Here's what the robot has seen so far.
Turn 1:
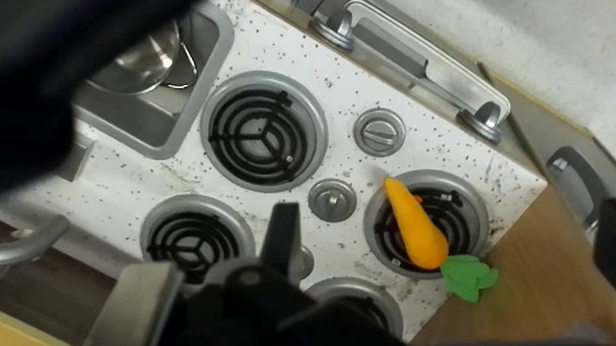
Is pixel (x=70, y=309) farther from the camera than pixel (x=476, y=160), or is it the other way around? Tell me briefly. Pixel (x=70, y=309) lies farther out.
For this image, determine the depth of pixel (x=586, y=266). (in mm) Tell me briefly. About 440 mm.
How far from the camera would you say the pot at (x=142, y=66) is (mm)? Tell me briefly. 619 mm, roughly.
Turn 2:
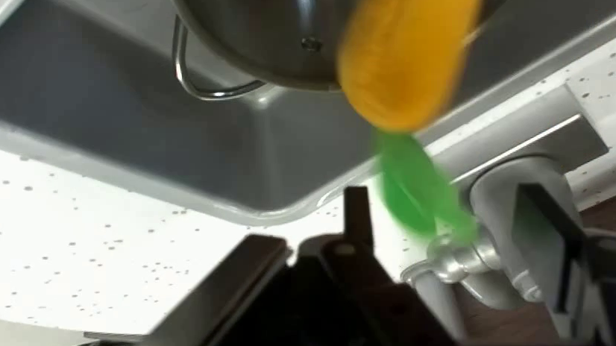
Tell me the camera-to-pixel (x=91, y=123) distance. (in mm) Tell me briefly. Roughly 259 mm.
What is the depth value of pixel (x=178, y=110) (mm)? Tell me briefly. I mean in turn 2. It's about 289 mm away.
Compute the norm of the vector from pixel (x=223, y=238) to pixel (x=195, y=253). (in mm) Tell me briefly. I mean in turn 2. roughly 21 mm
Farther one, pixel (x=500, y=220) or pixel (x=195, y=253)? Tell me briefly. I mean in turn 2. Pixel (x=195, y=253), it's more distant.
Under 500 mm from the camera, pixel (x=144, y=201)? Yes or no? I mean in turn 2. Yes
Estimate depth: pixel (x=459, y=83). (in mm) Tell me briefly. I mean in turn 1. 671 mm or so.
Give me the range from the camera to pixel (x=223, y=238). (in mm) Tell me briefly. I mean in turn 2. I'd say 342 mm.
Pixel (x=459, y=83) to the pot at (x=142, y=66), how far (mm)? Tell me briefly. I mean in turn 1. My estimate is 374 mm.
